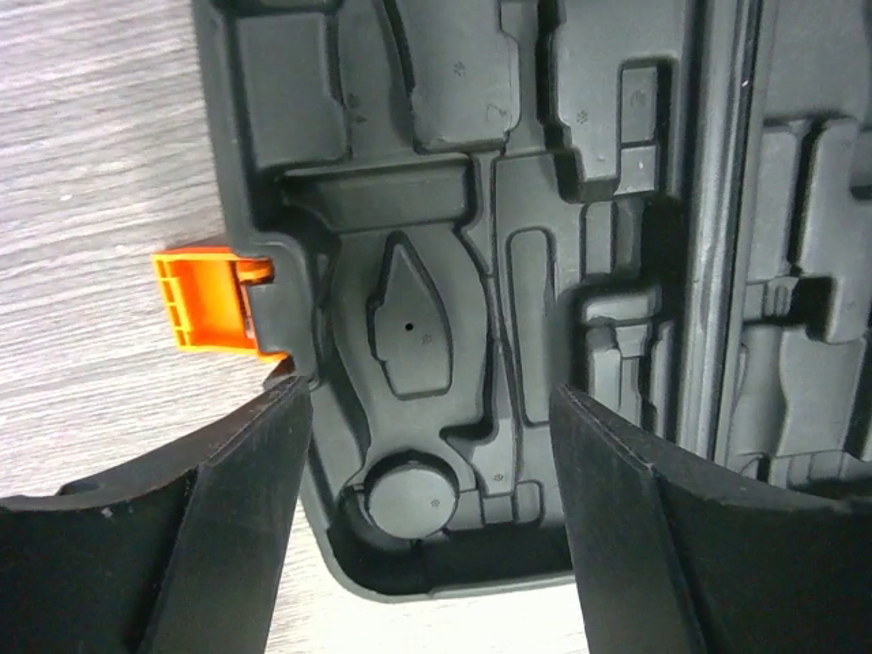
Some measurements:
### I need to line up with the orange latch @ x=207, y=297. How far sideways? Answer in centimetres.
8.0cm to the left

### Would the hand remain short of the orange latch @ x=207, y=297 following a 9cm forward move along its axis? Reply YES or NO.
NO

